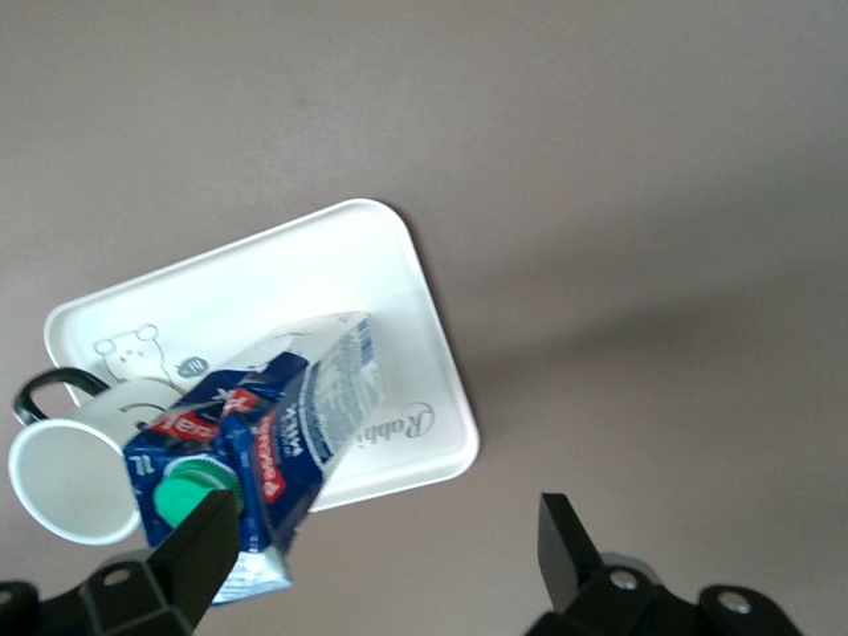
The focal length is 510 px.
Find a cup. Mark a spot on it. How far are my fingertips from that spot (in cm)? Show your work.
Where the fingertips would meet: at (393, 506), depth ≈ 16.4 cm
Cup: at (69, 477), depth ≈ 37.1 cm
Ahead = object depth - fingertip depth = 37.1 - 16.4 = 20.7 cm
Right of the fingertips ≈ -25.1 cm
Down from the fingertips ≈ 5.6 cm
Total distance = sqrt(ahead^2 + right^2 + down^2) = sqrt(20.7^2 + (-25.1)^2 + 5.6^2) = 33.0 cm
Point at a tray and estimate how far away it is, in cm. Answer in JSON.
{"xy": [166, 325], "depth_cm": 39.7}
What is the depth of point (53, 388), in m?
0.426
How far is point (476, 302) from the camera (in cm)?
36.4
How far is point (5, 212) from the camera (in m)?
0.390
